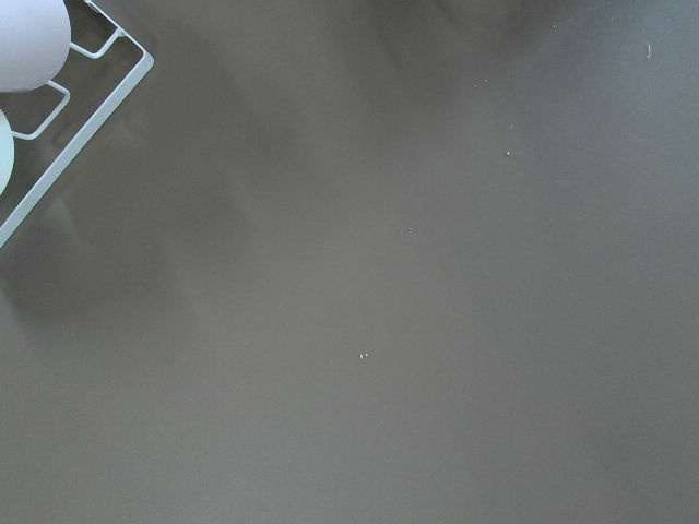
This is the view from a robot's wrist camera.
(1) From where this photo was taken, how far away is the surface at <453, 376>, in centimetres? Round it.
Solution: 36 centimetres
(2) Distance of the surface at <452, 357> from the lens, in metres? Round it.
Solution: 0.36 metres
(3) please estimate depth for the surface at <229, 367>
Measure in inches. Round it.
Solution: 14 inches
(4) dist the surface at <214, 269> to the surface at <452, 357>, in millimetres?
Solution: 181 millimetres
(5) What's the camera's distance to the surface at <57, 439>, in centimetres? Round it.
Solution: 37 centimetres
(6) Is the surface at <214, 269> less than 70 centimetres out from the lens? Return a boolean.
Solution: true
